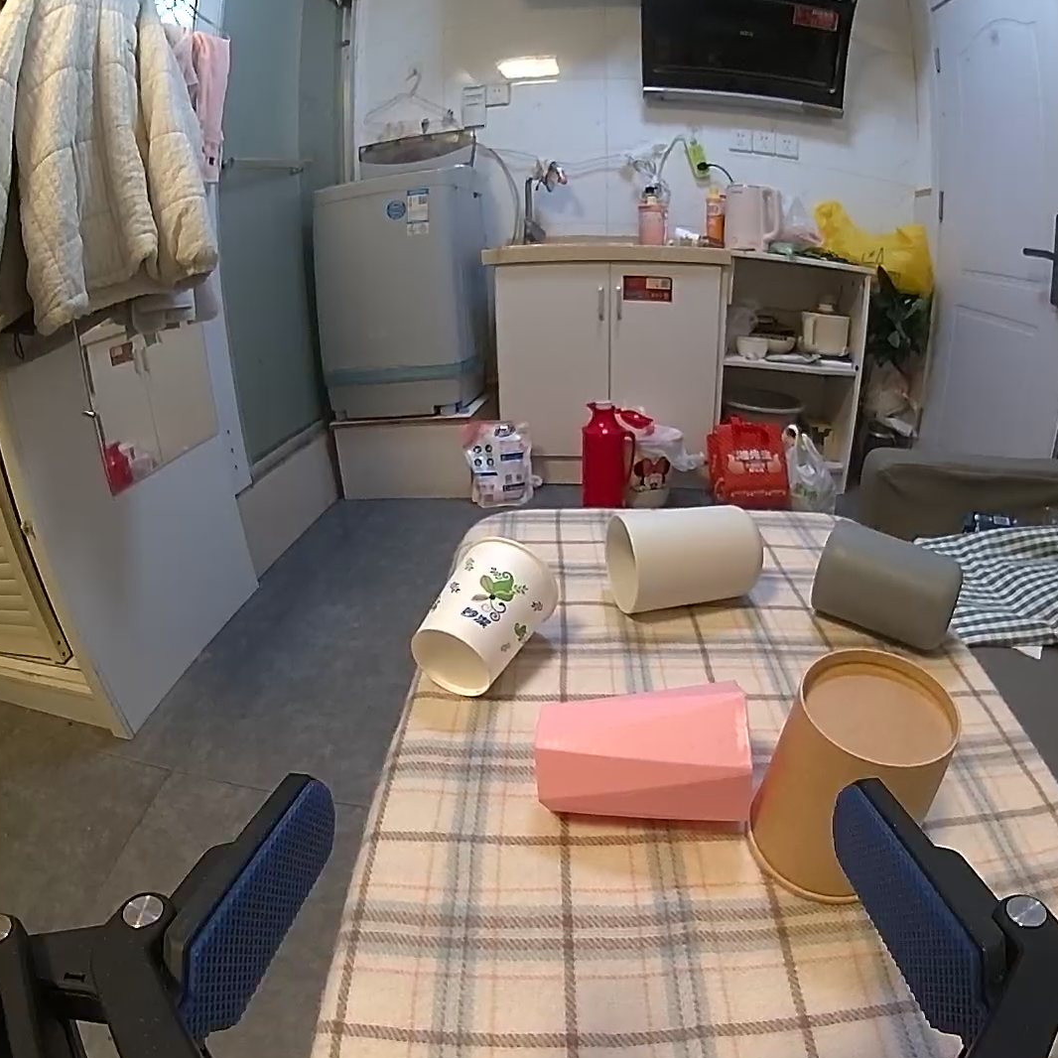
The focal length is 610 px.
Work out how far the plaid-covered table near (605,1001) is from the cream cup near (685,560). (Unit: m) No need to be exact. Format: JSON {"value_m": 0.29}
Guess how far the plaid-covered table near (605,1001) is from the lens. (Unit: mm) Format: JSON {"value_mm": 209}
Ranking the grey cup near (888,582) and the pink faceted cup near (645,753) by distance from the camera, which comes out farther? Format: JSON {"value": "grey cup"}
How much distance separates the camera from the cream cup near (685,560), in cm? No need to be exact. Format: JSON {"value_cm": 41}
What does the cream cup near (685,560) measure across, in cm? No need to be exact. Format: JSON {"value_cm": 7}
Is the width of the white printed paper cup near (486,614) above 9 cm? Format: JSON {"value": false}
